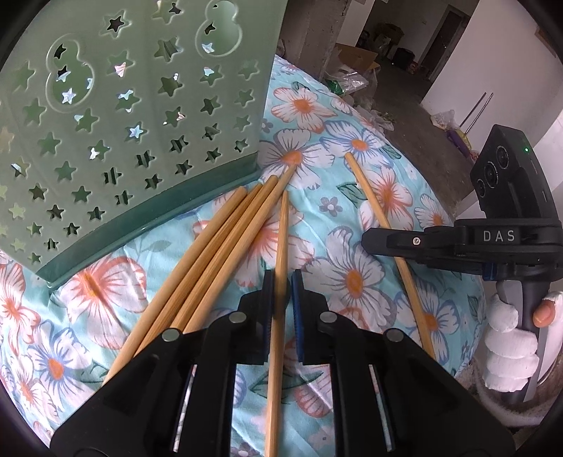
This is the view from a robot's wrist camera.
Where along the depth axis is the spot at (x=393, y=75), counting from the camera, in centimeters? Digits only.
231.0
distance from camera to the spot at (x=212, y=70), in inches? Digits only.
2.8
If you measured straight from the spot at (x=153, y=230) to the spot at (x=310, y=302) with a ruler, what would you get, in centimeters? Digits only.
9.5
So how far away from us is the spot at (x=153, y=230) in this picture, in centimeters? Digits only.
11.0
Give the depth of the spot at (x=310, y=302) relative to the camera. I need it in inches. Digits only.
3.6
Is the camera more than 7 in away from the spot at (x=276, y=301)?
No.
